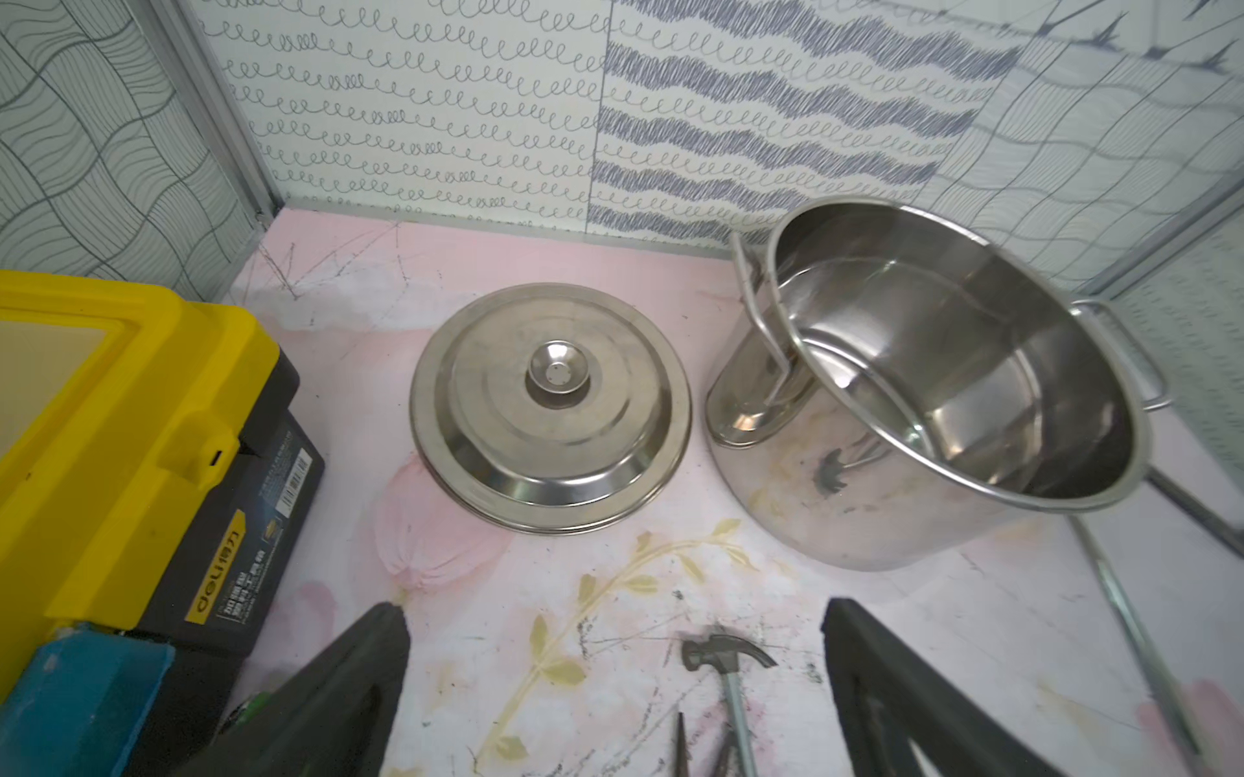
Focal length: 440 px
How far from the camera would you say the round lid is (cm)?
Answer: 39.3 cm
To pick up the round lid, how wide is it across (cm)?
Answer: 26.1 cm
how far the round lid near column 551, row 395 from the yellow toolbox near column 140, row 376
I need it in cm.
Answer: 25.3 cm
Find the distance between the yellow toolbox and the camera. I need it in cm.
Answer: 19.0 cm
